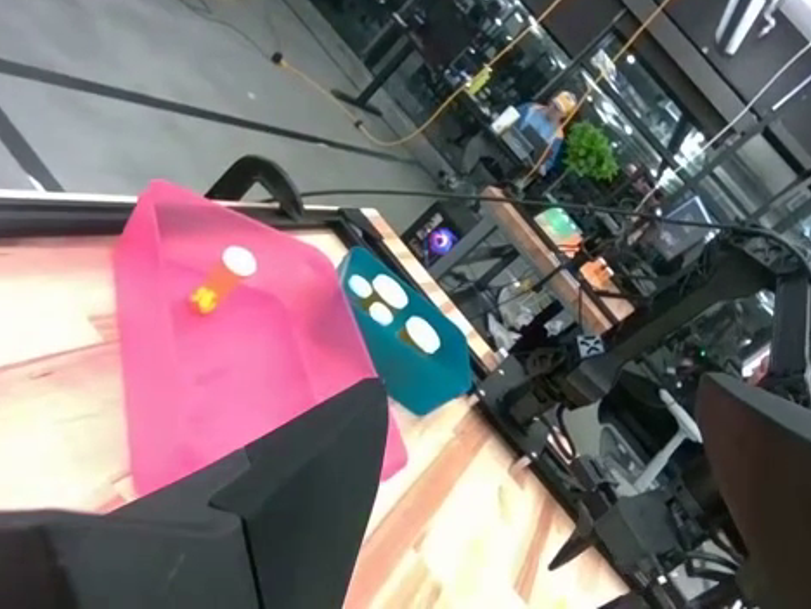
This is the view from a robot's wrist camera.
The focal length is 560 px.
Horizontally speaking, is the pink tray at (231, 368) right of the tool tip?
no
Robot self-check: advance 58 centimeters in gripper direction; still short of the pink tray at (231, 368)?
no
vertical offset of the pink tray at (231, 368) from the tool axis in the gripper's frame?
15.6 centimeters down
